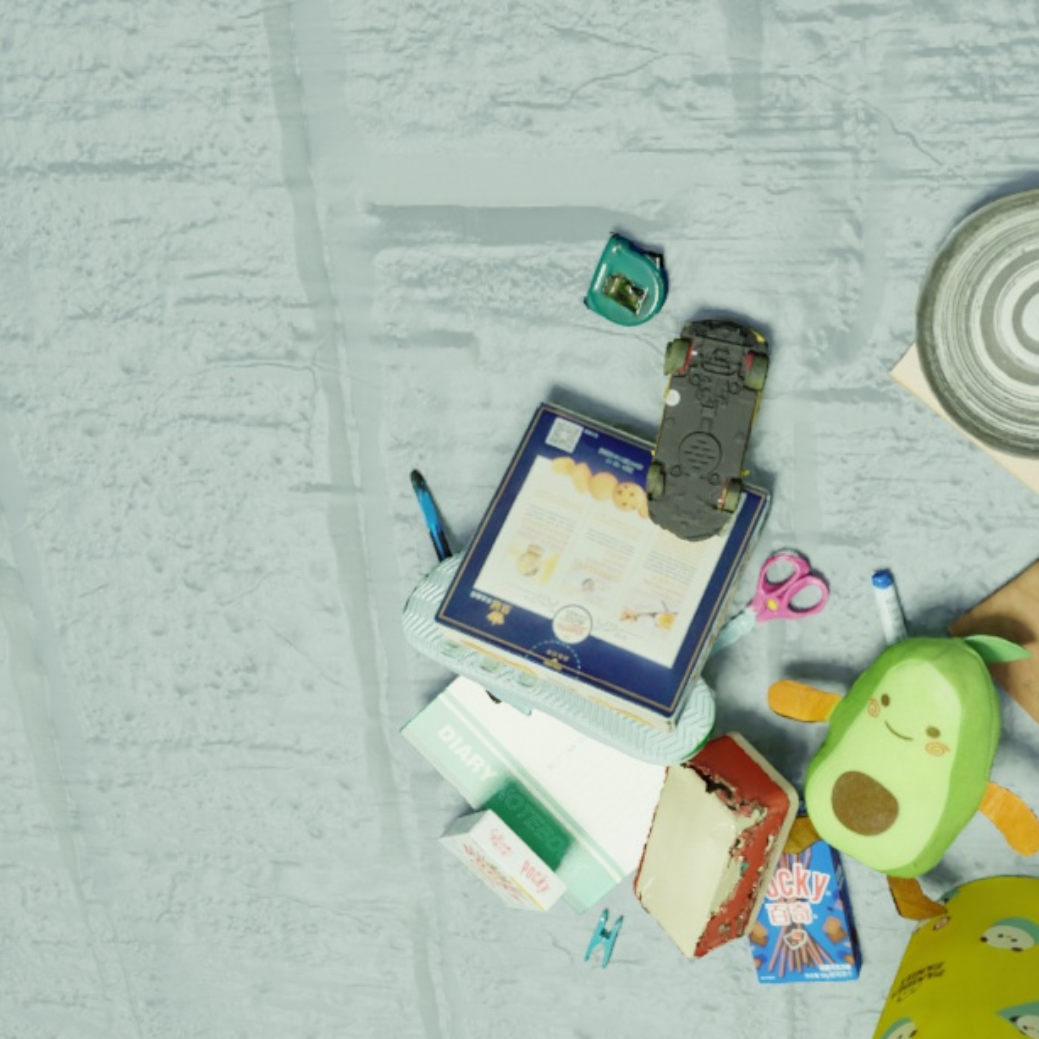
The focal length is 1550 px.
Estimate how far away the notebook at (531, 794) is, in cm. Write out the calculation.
Opposite edges: (402, 735), (644, 846)
Physical size: about 20.9 cm
Size in the image = sqrt((644 - 402)^2 + (846 - 735)^2) = 266 px
Distance from the camera = focal length * physical size / size in the image = 1550 * 20.9 / 266 = 121.8 cm
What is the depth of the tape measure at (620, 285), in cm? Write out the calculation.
Opposite edges: (645, 247), (613, 323)
Physical size: about 5.7 cm
Size in the image = sqrt((645 - 613)^2 + (323 - 247)^2) = 82 px
Distance from the camera = focal length * physical size / size in the image = 1550 * 5.7 / 82 = 107.7 cm
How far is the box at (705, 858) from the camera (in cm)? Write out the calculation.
Opposite edges: (748, 743), (672, 942)
Physical size: about 16.0 cm
Size in the image = sqrt((748 - 672)^2 + (942 - 743)^2) = 213 px
Distance from the camera = focal length * physical size / size in the image = 1550 * 16.0 / 213 = 116.4 cm
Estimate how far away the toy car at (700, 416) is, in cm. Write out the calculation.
Opposite edges: (727, 319), (682, 539)
Physical size: about 15.5 cm
Size in the image = sqrt((727 - 682)^2 + (539 - 319)^2) = 225 px
Distance from the camera = focal length * physical size / size in the image = 1550 * 15.5 / 225 = 106.8 cm
